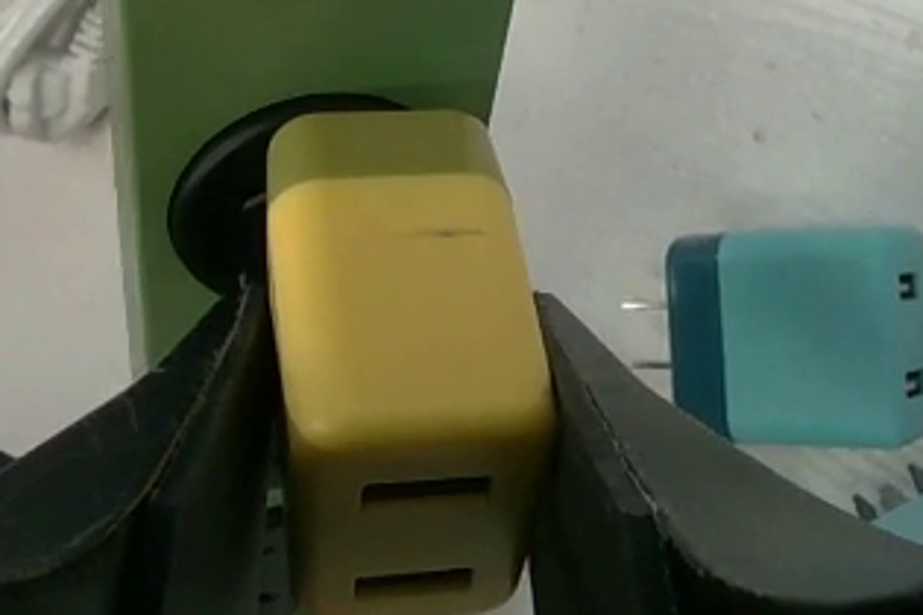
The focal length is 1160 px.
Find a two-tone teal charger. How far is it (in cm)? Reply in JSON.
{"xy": [801, 332], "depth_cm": 21.4}
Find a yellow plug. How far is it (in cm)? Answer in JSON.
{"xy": [408, 338], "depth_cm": 11.0}
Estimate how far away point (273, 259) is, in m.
0.119
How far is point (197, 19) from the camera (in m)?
0.124
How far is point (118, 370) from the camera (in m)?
0.408
